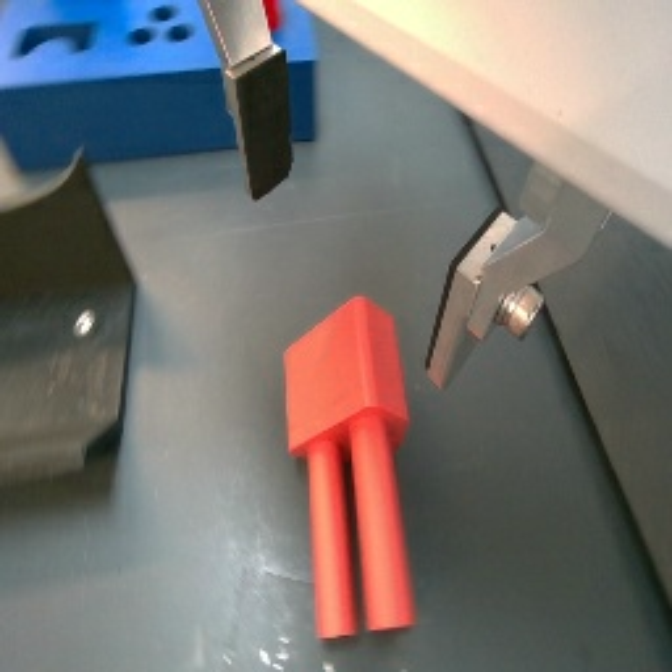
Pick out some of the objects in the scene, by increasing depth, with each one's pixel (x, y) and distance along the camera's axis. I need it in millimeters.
red two-pronged plug: [345, 392]; 175 mm
black metal bracket: [66, 284]; 242 mm
blue block with holes: [111, 80]; 269 mm

